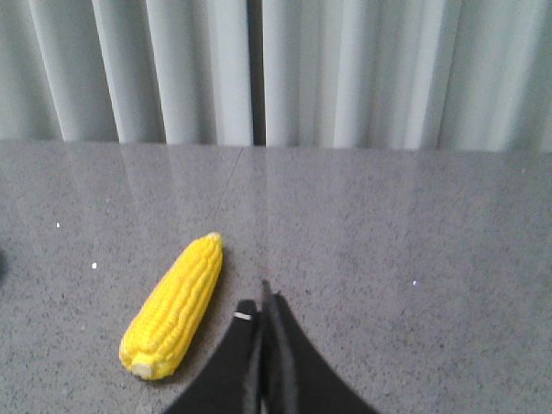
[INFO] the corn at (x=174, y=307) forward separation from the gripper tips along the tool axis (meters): 0.219
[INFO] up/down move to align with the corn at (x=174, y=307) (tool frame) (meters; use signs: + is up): -0.133
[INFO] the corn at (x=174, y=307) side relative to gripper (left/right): left
